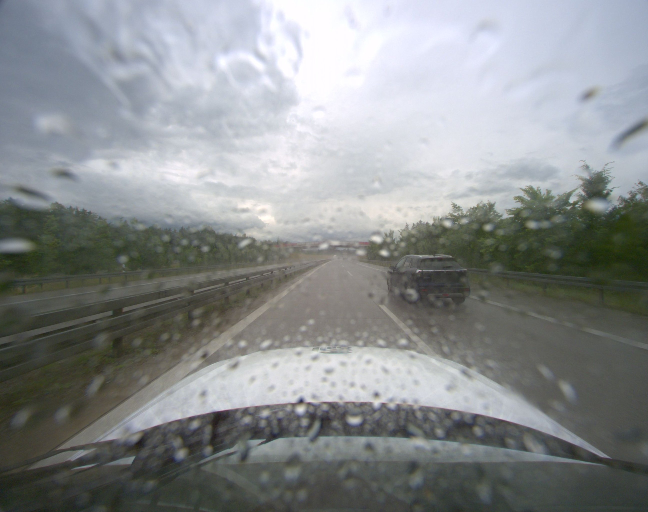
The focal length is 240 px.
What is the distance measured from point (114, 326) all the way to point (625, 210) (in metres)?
16.5

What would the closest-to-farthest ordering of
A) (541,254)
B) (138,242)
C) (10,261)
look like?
(541,254)
(10,261)
(138,242)

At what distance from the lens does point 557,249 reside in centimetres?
1236

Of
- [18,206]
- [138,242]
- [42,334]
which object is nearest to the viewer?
[42,334]

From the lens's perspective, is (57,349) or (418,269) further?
(418,269)

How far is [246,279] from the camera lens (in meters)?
9.77

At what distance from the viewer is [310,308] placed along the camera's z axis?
7.09 metres

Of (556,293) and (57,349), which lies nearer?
(57,349)

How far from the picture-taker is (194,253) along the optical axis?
33.4 meters

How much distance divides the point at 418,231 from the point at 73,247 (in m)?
34.7

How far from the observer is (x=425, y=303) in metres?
6.36

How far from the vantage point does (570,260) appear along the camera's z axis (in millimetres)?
12025

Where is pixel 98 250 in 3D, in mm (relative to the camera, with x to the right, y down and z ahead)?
(-18899, -360, 19928)

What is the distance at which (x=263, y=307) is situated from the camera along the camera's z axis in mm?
7380

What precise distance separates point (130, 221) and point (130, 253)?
307 cm

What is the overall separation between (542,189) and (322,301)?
13.9 meters

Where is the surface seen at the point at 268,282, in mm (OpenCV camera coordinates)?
(-3807, 1733, 15249)

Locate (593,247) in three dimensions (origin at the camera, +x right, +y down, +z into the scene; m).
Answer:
(11.82, -0.32, 10.83)

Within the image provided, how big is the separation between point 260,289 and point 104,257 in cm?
1787

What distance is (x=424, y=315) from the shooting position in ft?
19.4

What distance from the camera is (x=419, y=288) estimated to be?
5872 millimetres

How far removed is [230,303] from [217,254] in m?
36.0

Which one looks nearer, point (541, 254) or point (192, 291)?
point (192, 291)
